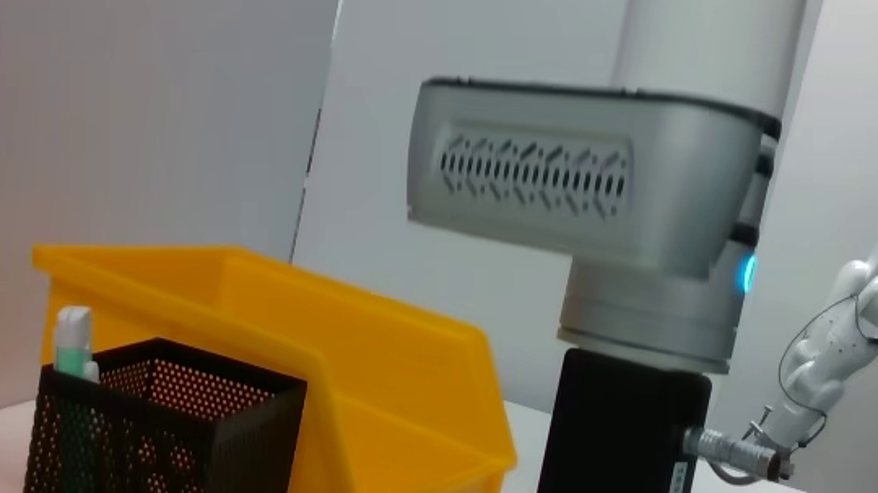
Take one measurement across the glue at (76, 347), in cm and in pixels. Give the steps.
Actual span ≈ 2.5 cm
Opposite edges: (76, 306), (76, 376)
Span in the image = 376 - 306 = 70 px
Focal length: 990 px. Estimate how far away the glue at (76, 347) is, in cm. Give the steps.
Depth = focal length * actual span / span in the image = 990 * 2.5 / 70 = 35.4 cm
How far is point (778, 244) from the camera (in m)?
2.459
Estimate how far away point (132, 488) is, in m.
0.339
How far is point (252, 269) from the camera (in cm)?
58.0
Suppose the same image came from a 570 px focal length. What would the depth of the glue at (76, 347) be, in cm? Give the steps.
Depth = focal length * actual span / span in the image = 570 * 2.5 / 70 = 20.4 cm
